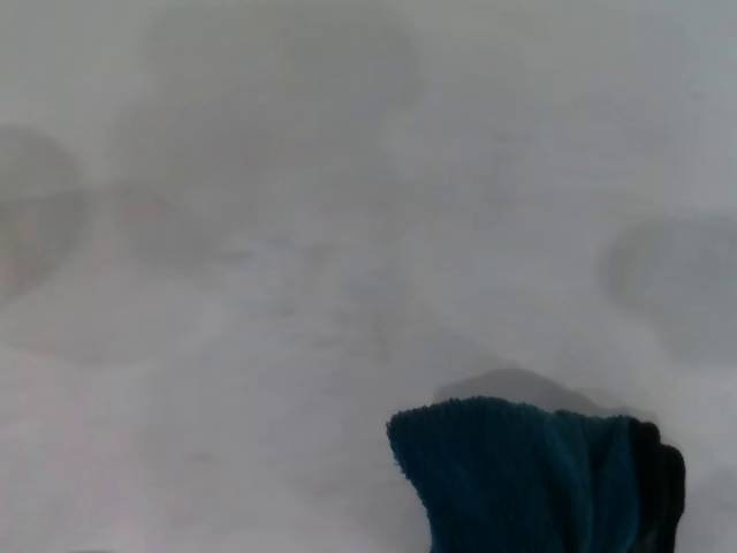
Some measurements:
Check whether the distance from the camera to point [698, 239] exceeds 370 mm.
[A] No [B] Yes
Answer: A
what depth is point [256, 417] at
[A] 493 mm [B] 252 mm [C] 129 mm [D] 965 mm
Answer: B
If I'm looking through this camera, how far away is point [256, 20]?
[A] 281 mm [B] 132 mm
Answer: A
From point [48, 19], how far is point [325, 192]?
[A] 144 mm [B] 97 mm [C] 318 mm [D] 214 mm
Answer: A
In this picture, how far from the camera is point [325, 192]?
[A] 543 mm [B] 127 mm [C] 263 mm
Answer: C
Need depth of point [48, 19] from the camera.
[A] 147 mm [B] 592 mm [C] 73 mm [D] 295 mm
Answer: D
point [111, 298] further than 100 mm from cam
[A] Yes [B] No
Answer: A
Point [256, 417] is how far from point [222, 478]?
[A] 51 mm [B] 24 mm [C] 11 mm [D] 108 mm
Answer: B
